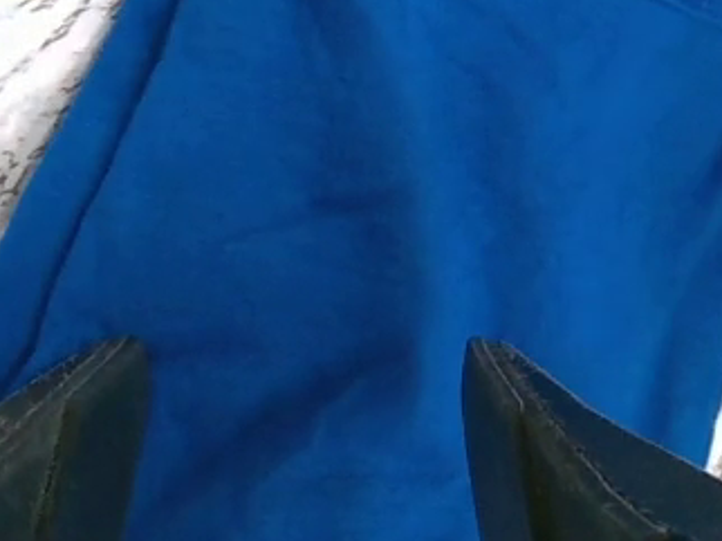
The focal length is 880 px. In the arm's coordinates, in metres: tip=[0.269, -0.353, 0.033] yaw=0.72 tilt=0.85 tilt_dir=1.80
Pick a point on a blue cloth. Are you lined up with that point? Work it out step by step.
Blue cloth: pixel (433, 50)
Going straight down, the gripper lands at: (263, 342)
Offset right in the image ≈ 0.035 m
Offset up in the image ≈ 0.055 m
Image right, in the arm's axes = (cos(yaw), sin(yaw)) = (cos(0.72), sin(0.72)) = (0.752, 0.659)
Image up, in the arm's axes = (-sin(yaw), cos(yaw)) = (-0.659, 0.752)
Move = offset right * image right + offset up * image up = 0.035 * (0.752, 0.659) + 0.055 * (-0.659, 0.752) = (-0.010, 0.064) m
New position = tip + move = (0.269, -0.353) + (-0.010, 0.064) = (0.259, -0.289) m
Length of the move = sqrt((-0.010)^2 + 0.064^2) = 0.065 m
Lined up (within 0.02 m)? 0.065 >= 0.02, so no
